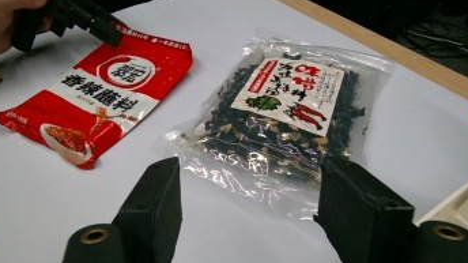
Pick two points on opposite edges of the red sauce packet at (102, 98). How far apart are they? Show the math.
Actual size ~ 21.8 cm
Endpoints: (39, 142), (183, 43)
Apparent size = sqrt((183 - 39)**2 + (142 - 43)**2) = 175 px
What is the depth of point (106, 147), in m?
0.316
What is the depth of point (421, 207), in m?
0.260
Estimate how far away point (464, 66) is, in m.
1.476
